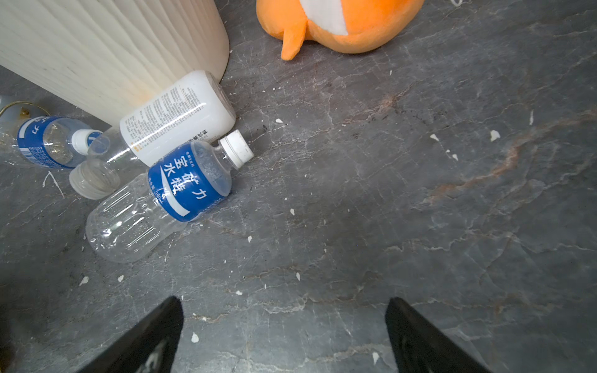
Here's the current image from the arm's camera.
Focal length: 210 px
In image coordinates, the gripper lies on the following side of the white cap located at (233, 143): right.
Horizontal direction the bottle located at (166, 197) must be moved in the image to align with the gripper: right.
